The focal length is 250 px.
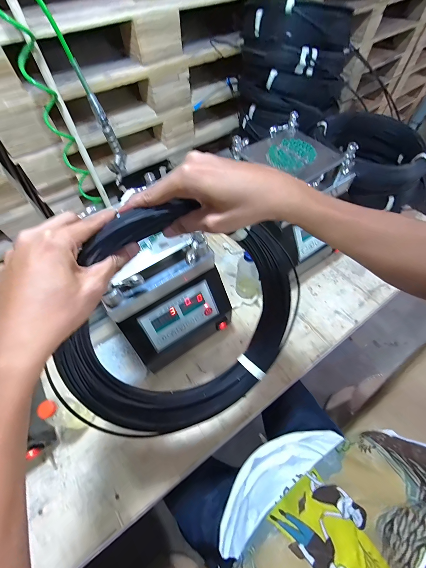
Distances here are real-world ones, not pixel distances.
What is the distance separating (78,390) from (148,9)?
888 mm

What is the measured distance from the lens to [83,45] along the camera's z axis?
84.9cm

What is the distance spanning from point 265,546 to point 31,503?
45.2 cm

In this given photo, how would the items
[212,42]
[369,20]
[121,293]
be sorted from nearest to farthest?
[121,293]
[212,42]
[369,20]

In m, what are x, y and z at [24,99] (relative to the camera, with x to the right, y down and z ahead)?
(-0.464, -0.454, 0.604)

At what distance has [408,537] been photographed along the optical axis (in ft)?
0.626

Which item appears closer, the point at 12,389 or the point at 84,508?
the point at 12,389

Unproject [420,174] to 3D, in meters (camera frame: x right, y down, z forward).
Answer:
(0.539, -0.286, 0.640)

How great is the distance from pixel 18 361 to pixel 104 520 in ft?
1.534

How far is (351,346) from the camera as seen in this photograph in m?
1.322

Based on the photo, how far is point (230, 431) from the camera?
0.516 meters

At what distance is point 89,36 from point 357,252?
1145 millimetres

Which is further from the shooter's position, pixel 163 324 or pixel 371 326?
pixel 371 326

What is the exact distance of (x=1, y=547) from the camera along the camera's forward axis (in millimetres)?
172

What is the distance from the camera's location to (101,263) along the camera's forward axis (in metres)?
0.237

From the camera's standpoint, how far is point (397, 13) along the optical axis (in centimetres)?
125.7

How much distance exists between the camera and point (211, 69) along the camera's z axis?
86.8 centimetres

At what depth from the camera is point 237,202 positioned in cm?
22.6

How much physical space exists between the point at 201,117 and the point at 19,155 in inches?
25.49

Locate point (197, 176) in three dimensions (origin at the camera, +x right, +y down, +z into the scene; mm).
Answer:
(-14, -96, 218)

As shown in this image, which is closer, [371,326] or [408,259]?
[408,259]

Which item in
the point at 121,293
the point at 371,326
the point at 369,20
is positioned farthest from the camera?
the point at 371,326

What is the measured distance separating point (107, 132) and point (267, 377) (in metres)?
0.673
